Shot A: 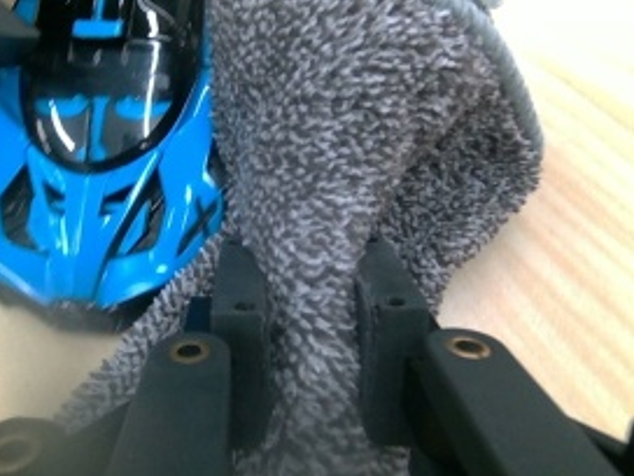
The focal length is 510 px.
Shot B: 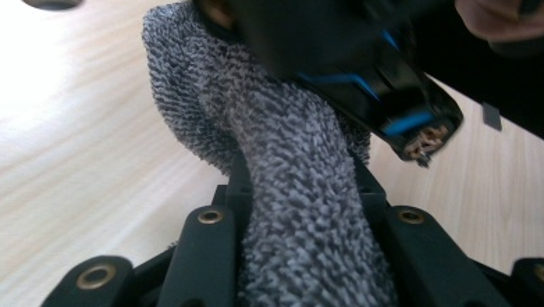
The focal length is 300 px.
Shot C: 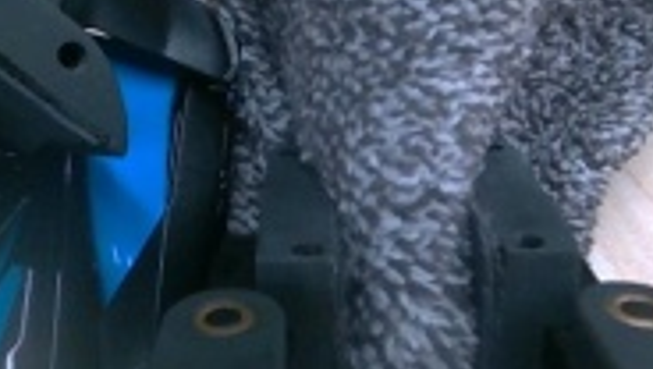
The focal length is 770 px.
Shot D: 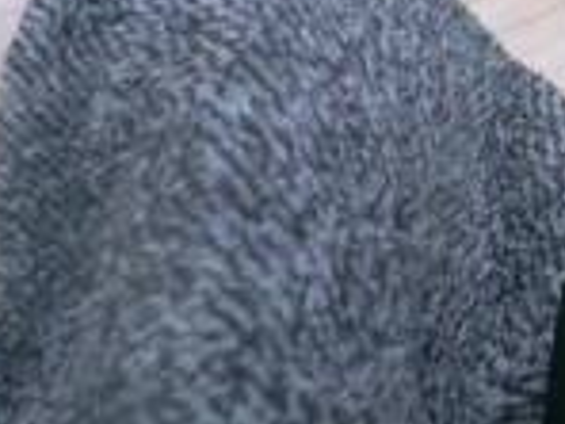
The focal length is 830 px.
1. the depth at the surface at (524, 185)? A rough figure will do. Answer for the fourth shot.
5 inches
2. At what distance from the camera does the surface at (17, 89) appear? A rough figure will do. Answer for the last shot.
4 inches
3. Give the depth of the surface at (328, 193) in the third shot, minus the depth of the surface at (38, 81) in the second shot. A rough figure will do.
-5 inches
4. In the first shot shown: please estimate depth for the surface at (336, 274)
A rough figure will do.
3 inches
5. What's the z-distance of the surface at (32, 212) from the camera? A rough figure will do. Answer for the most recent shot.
4 inches
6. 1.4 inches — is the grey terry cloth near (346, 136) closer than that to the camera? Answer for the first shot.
No
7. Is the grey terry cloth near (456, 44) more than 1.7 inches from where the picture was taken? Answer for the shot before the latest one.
Yes
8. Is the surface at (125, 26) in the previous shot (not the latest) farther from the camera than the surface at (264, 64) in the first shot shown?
Yes
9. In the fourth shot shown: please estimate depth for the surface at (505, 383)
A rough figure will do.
4 inches
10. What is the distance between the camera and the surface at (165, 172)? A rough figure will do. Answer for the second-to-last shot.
4 inches
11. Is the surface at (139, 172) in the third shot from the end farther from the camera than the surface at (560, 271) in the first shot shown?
Yes
